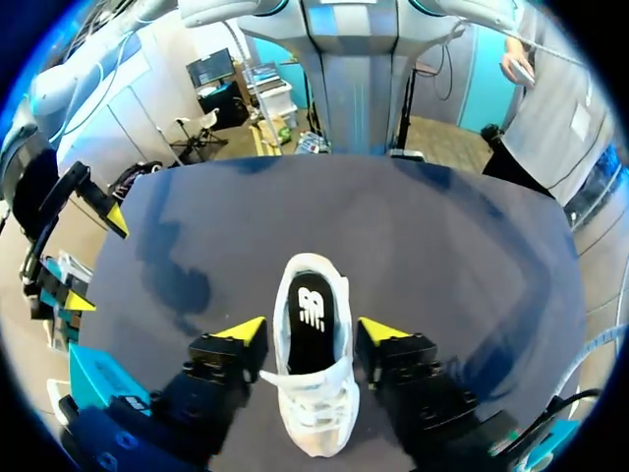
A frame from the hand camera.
* **Euclidean pixel <318, 181>–pixel <174, 177> (cm):** 49.0
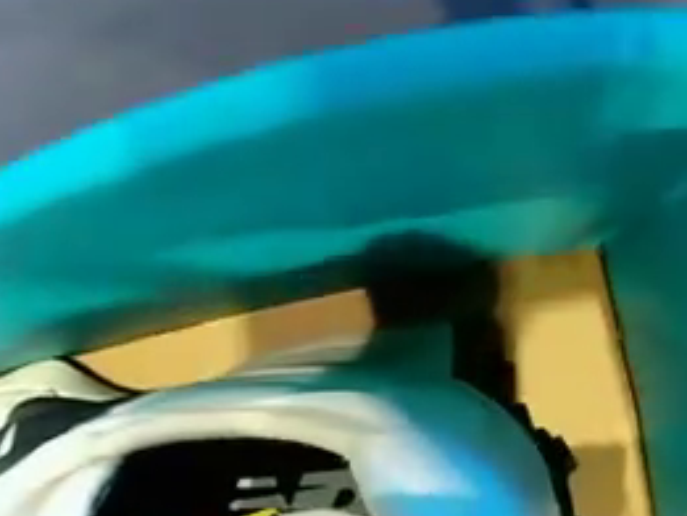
* **Euclidean pixel <493, 504>–the shoe near <443, 459> (cm):** 1.0
